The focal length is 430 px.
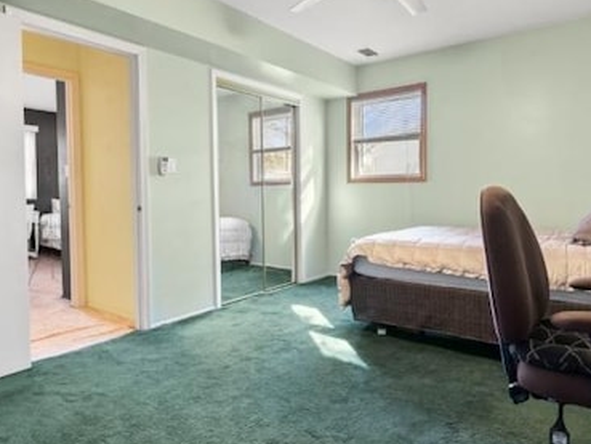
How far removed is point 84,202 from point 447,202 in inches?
136

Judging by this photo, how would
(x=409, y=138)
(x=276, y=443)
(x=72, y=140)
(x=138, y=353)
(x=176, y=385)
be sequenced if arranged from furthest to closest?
(x=409, y=138) > (x=72, y=140) > (x=138, y=353) > (x=176, y=385) > (x=276, y=443)

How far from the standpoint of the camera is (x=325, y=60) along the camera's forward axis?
434cm

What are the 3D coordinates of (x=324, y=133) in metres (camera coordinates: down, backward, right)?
(-1.07, -5.15, 0.35)

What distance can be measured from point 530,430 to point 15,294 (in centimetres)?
277

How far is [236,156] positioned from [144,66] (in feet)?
4.34

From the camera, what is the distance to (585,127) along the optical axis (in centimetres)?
357

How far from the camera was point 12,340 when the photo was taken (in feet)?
8.31

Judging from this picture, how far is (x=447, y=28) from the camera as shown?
365cm

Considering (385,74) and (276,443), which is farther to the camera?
(385,74)

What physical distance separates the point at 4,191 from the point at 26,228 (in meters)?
0.25

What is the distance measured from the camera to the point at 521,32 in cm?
379

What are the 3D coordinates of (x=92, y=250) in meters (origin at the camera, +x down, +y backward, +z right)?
(0.25, -3.87, -1.82)

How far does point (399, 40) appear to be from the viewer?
399 cm

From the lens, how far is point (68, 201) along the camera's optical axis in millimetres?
3972

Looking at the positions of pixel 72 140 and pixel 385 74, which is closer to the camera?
pixel 72 140

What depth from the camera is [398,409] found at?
2.11 meters

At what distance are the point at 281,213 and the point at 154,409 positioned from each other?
2.82 m

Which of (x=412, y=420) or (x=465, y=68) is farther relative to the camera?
(x=465, y=68)

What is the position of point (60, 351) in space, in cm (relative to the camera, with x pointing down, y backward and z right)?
(85, -289, -156)

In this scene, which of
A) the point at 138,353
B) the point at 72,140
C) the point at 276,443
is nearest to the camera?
the point at 276,443

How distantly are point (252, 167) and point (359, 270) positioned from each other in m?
1.77

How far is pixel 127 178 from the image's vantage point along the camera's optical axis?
11.3 ft
